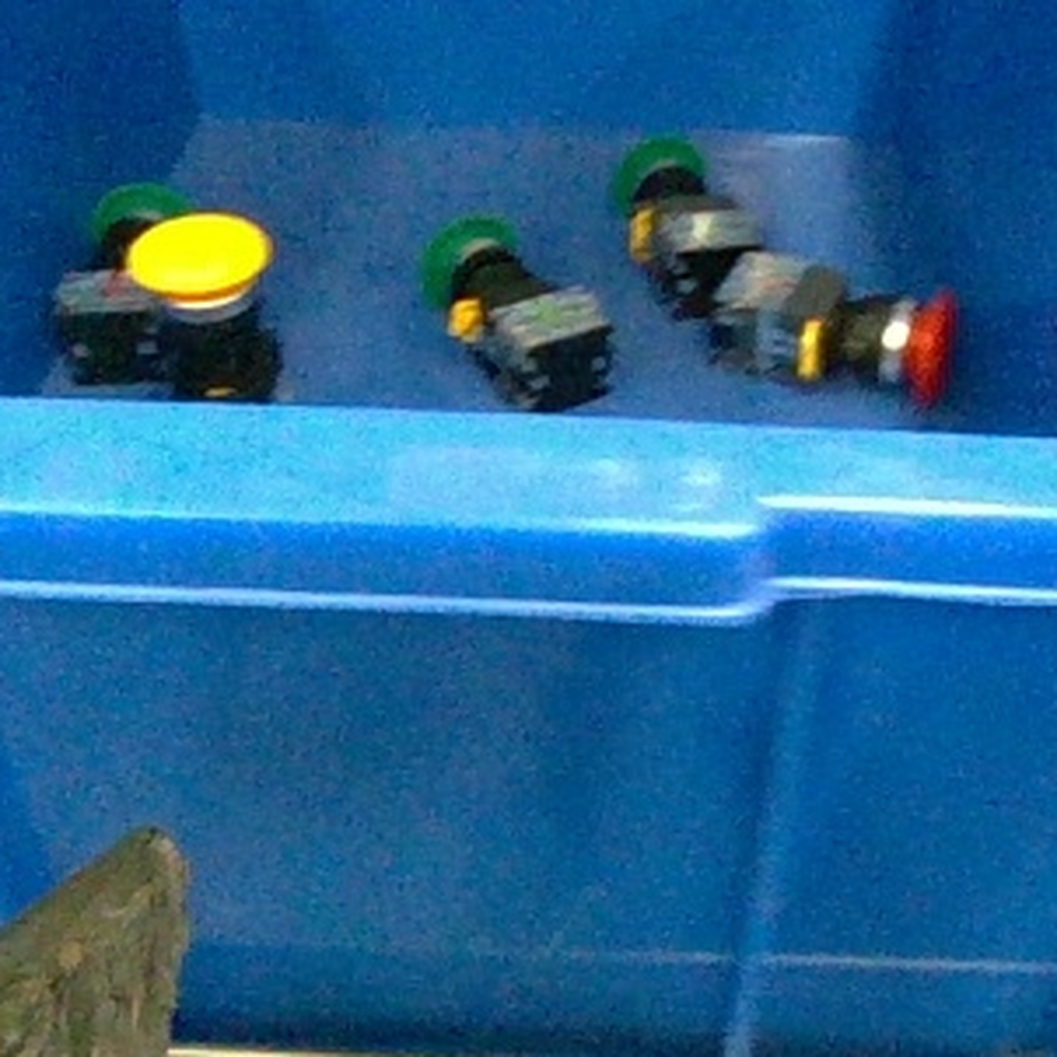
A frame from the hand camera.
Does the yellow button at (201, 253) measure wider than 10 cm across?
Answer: nope
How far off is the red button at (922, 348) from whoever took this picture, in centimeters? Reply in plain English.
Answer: The red button at (922, 348) is at a depth of 44.5 cm.
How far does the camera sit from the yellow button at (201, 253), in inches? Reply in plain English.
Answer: Measured from the camera, the yellow button at (201, 253) is 16.5 in away.
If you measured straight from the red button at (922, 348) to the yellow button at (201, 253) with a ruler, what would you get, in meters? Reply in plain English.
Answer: The real-world distance between the red button at (922, 348) and the yellow button at (201, 253) is approximately 0.225 m.
